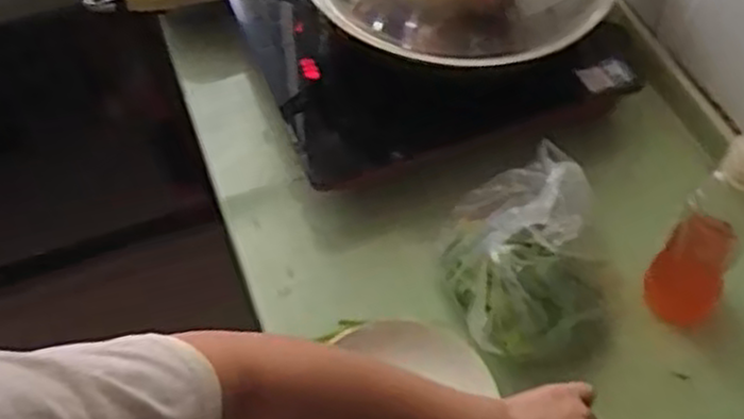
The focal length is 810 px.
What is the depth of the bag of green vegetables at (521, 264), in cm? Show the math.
Opposite edges: (544, 138), (543, 361)
Physical size ≈ 20.4 cm
Size in the image = √((544 − 543)² + (361 − 138)²) = 223 px
Depth = focal length × physical size / size in the image = 810 × 20.4 / 223 = 74.1 cm
